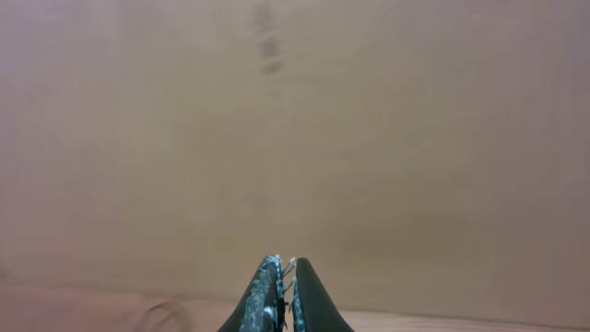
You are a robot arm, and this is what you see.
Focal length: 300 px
- distance the spot at pixel (501, 82) to the spot at pixel (534, 223) (centimetres): 23.3
- the spot at pixel (224, 229) / the spot at pixel (513, 274) distance (centimetres): 49.6
- line length the spot at pixel (64, 259) to the spot at pixel (281, 184) (centimetres): 60.8
